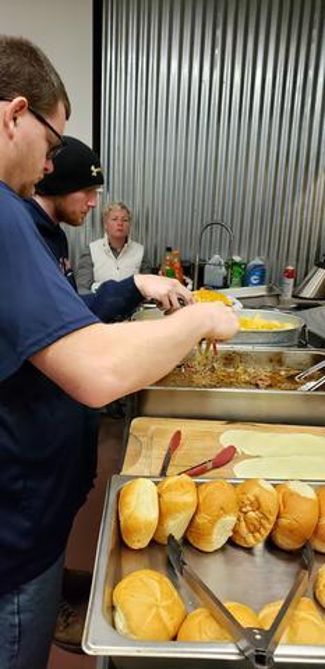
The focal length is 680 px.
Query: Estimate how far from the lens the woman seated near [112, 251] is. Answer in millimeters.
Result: around 3808 mm
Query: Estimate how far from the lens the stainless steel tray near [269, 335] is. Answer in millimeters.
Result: around 2108 mm
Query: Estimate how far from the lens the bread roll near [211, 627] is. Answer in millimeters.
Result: around 1017 mm
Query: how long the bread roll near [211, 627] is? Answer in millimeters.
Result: around 121 mm
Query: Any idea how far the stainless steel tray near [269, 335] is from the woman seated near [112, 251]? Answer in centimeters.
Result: around 186.7 cm
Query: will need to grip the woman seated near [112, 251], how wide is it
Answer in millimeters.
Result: around 486 mm
